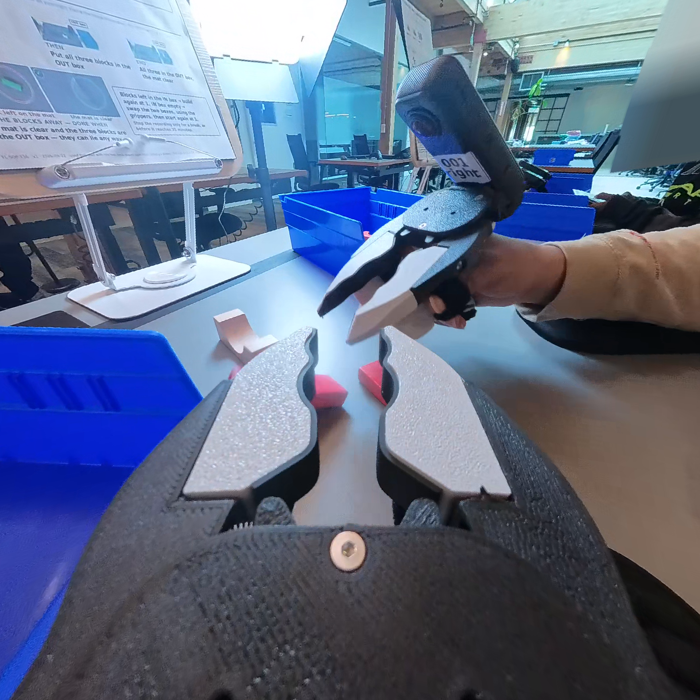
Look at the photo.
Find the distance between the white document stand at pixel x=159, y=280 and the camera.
Approximately 44.5 centimeters.
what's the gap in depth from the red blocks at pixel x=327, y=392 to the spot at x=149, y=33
About 13.3 centimeters further away.
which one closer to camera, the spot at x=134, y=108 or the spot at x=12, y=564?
The spot at x=12, y=564 is nearer the lens.
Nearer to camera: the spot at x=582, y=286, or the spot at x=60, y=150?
The spot at x=582, y=286 is in front.
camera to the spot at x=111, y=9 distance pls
Close to 33.2 centimeters.
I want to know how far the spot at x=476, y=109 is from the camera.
Approximately 17.8 centimeters.
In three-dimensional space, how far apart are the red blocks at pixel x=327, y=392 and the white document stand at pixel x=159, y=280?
Approximately 37.2 centimeters.
